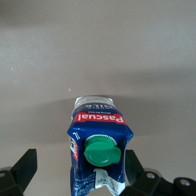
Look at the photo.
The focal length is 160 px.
**Tell me whether the hand should shift up or down, as the wrist camera sees it, to point at the milk at (97, 151). Answer in a sentence.**
Aiming the end effector at the milk at (97, 151) requires, in the camera image, a move up.

**For the next grasp on the milk at (97, 151), shift left or shift right? Answer in a sentence.**
The milk at (97, 151) lies to the gripper's right.

